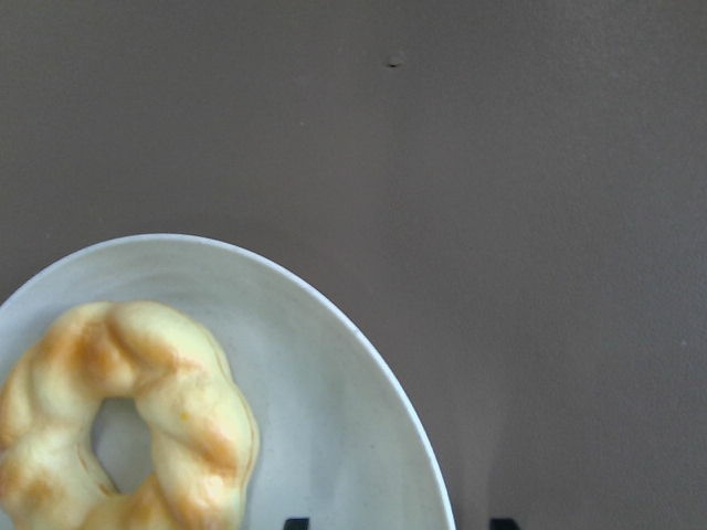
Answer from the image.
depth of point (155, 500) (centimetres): 15.9
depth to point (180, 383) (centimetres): 16.4
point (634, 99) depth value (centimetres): 15.4
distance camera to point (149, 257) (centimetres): 18.1
